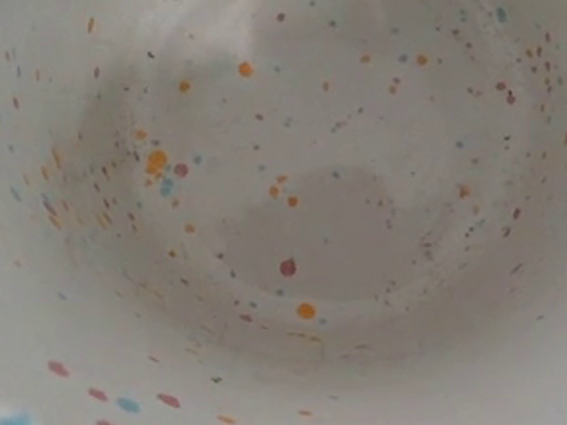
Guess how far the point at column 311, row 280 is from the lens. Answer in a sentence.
From the look of it, the point at column 311, row 280 is 14 cm from the camera.
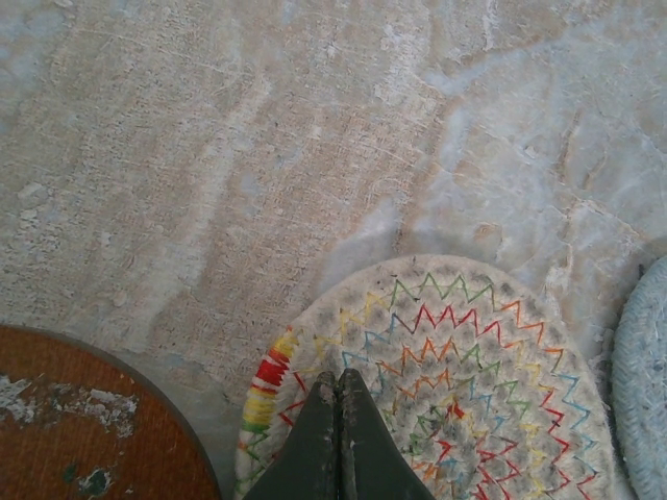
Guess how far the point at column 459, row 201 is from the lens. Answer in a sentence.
From the look of it, the point at column 459, row 201 is 13 cm from the camera.
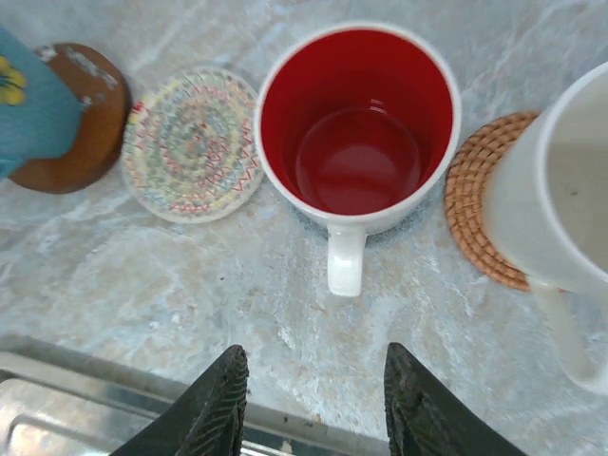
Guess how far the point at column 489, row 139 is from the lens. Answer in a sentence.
From the look of it, the point at column 489, row 139 is 22 cm from the camera.
